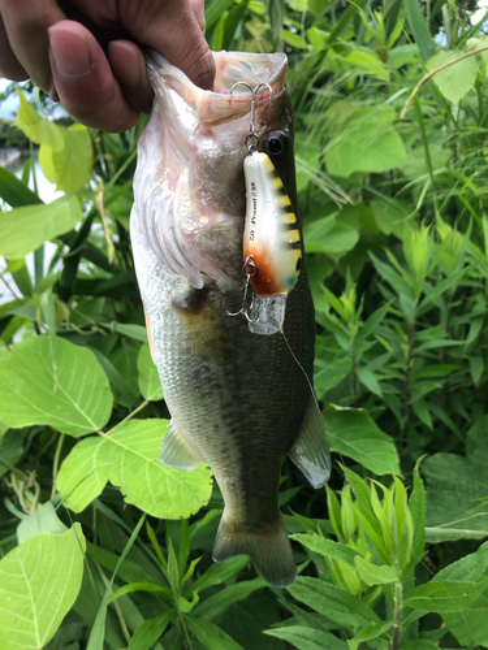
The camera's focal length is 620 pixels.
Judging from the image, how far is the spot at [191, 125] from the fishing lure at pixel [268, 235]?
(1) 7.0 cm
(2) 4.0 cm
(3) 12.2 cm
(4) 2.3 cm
(1)
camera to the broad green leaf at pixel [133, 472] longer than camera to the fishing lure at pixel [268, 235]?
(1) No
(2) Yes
(2)
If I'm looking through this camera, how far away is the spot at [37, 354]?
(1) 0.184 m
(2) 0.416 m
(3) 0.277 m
(2)
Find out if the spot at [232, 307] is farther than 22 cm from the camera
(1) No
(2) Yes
(2)
